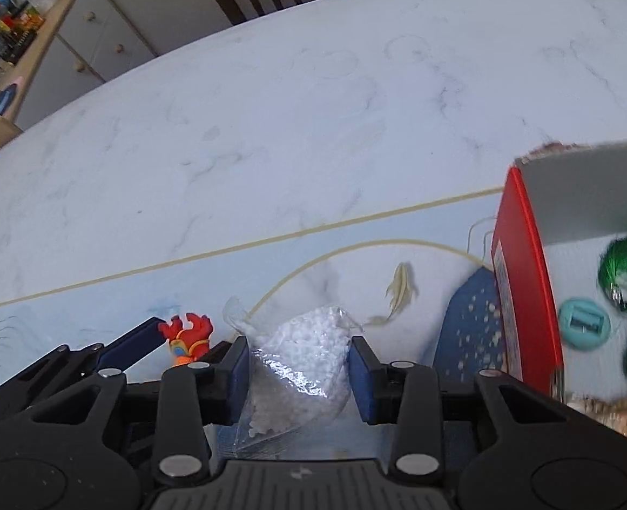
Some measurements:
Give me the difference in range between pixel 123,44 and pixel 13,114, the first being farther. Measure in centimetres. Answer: About 38.1 cm.
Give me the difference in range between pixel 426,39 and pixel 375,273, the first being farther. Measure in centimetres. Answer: About 6.4 cm.
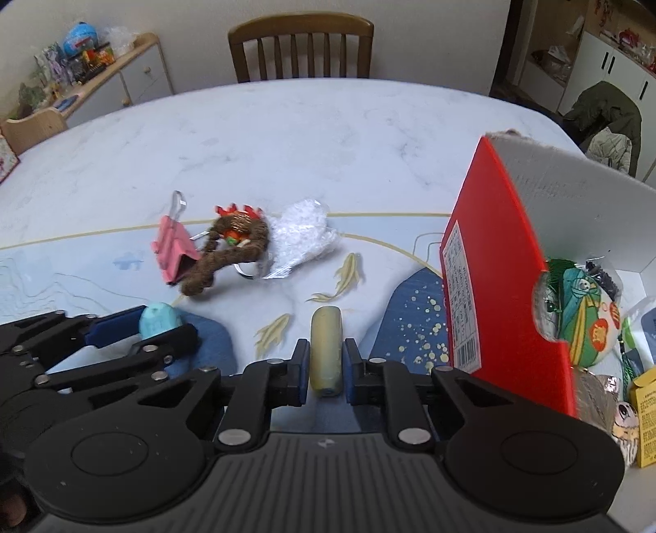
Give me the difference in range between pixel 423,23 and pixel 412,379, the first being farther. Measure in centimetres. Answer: About 67.4 cm.
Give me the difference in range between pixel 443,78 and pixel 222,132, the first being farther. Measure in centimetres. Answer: About 61.7 cm.
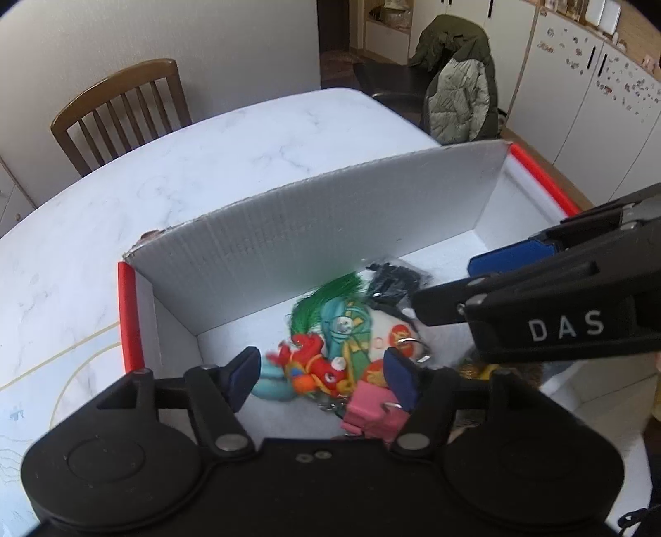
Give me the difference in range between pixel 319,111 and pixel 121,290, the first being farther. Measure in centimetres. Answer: About 26.4 cm.
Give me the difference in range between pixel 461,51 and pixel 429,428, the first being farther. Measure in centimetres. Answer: About 74.9 cm.
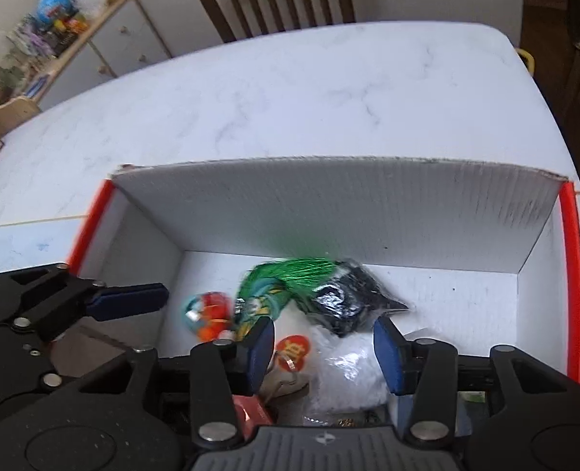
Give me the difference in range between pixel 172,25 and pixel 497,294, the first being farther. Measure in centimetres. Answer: About 90.0 cm.
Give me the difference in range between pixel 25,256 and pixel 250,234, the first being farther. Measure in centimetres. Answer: About 16.1 cm.
